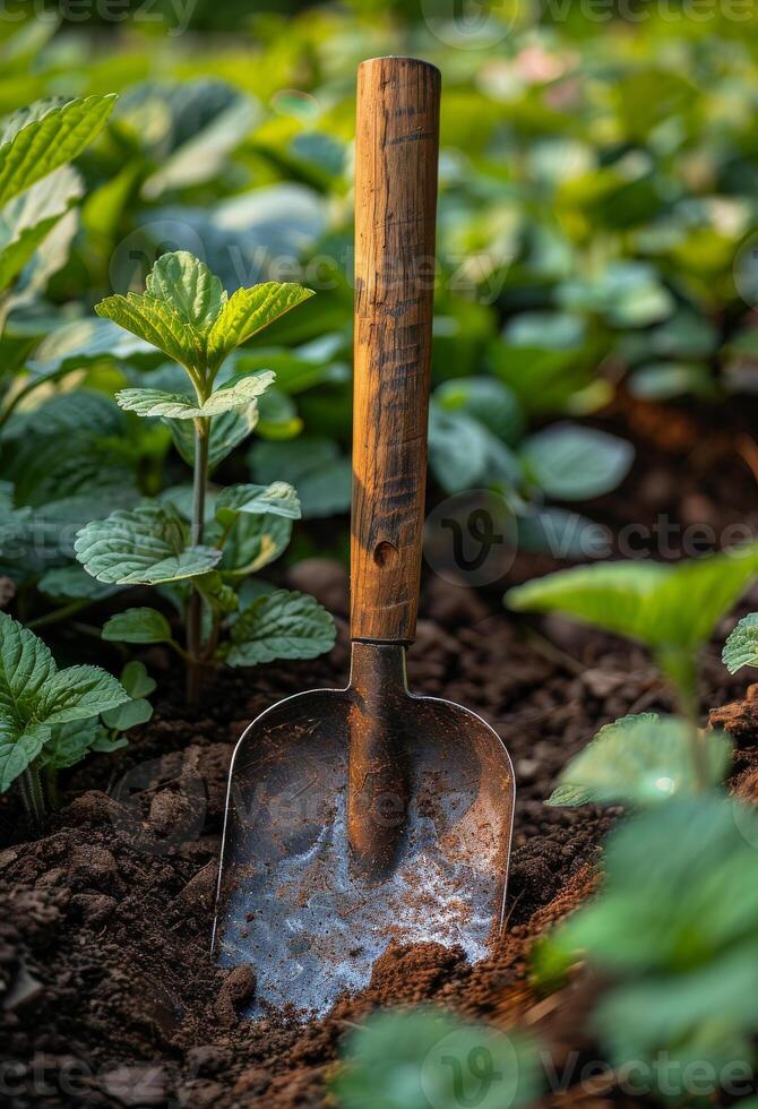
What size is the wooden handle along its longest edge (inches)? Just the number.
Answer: 7.5
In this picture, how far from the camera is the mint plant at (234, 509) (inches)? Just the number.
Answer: 19.8
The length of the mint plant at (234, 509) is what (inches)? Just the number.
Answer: 5.6
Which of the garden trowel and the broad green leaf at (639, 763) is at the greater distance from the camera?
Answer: garden trowel
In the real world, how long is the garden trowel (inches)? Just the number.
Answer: 12.1
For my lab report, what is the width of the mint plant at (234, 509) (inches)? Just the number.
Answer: 2.7
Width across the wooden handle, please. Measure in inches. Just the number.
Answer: 0.9
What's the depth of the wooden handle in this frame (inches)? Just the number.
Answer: 20.0
